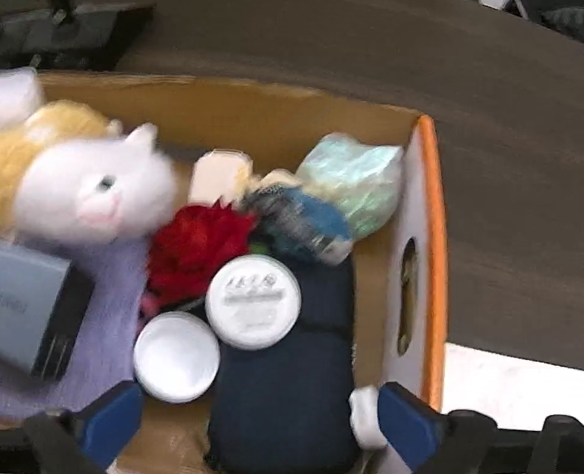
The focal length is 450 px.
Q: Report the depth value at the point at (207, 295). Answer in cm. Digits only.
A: 19.3
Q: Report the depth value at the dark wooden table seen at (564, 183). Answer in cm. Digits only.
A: 34.7
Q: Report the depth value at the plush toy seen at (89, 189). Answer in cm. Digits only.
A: 18.6
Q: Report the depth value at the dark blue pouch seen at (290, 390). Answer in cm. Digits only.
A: 19.0
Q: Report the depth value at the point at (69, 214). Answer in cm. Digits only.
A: 18.9
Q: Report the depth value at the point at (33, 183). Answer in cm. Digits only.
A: 19.1
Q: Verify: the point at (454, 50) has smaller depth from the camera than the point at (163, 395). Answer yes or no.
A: No
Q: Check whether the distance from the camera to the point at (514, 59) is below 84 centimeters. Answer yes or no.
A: Yes
